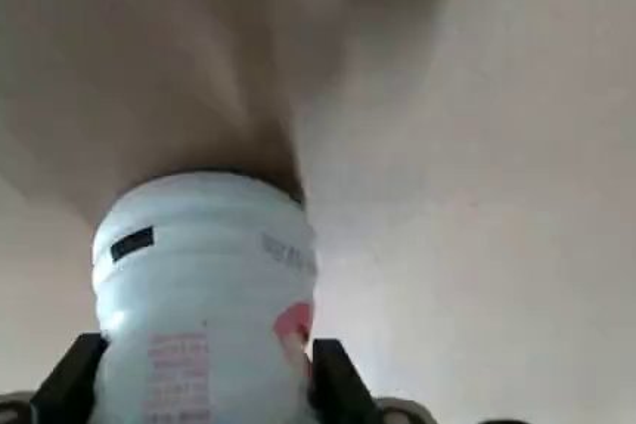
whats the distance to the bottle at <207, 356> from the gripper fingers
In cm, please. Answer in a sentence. From the fingertips, the distance to the bottle at <207, 356> comes to 4.3 cm.
